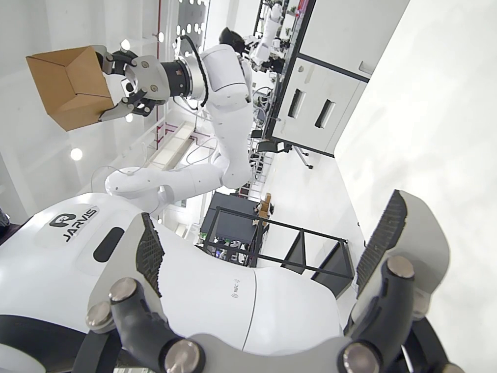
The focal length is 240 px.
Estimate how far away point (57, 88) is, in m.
0.291
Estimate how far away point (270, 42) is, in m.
1.765
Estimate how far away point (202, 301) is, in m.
0.400
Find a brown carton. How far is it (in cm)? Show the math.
Location: (69, 79)
Opposite edges: (59, 50), (85, 125)
Span in pixels = sqrt((85 - 59)^2 + (125 - 50)^2) = 79 px
True span ≈ 10.2 cm
Distance from the camera = focal length * true span / span in pixels = 240 * 10.2 / 79 = 31.0 cm
